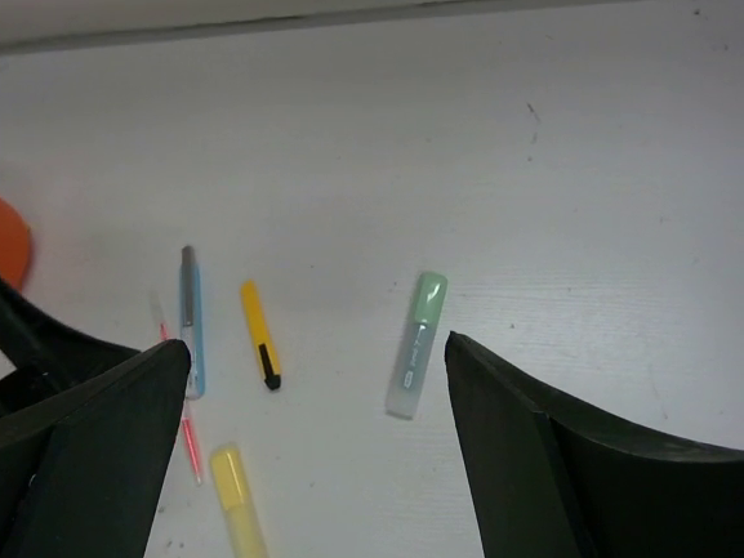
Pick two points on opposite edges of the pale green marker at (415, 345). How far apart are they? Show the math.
Physical size ≈ 12.4 cm
Endpoints: (398, 417), (434, 272)
Apparent size = √((434 − 398)² + (417 − 272)²) = 149 px
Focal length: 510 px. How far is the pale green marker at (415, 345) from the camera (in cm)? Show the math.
Depth = focal length × physical size ÷ apparent size = 510 × 12.4 ÷ 149 = 42.4 cm
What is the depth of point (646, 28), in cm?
47.5
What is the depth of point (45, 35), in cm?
62.8
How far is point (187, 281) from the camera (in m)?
0.470
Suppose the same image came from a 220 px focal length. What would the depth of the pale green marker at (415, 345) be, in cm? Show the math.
Depth = focal length × physical size ÷ apparent size = 220 × 12.4 ÷ 149 = 18.3 cm
